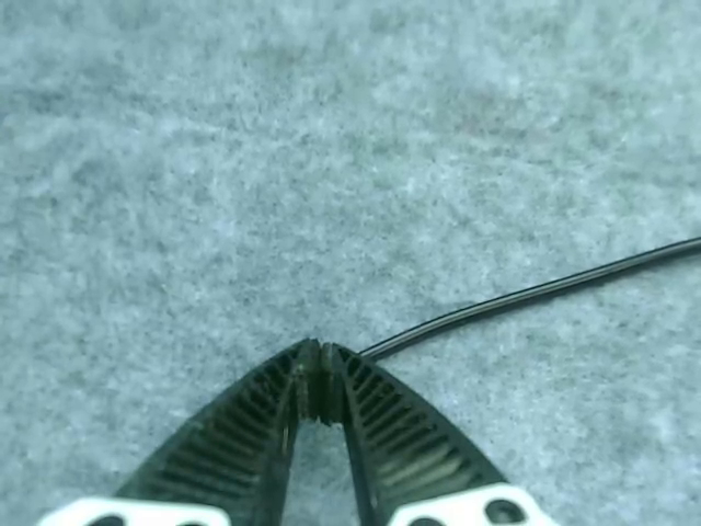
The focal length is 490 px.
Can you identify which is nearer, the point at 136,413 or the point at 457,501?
the point at 457,501

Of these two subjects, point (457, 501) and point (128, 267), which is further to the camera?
point (128, 267)

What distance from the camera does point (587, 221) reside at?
132 mm

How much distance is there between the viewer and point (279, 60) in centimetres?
13.5

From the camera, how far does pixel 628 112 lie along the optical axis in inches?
5.28

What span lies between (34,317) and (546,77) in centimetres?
15.0

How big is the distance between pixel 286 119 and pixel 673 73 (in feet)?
0.349

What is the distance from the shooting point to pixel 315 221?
0.432ft

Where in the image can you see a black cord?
(526, 294)

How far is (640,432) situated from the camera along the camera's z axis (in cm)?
12.6

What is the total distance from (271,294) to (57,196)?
6.3cm

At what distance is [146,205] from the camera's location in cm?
13.1

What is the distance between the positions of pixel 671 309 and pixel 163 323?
5.17 inches

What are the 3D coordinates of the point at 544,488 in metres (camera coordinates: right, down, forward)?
(0.045, 0.056, 0.124)

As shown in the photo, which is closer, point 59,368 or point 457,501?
point 457,501

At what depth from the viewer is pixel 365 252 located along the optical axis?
131 mm

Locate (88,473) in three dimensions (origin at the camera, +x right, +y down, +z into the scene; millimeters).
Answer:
(-70, 54, 126)

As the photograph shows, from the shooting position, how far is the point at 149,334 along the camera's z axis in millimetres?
125
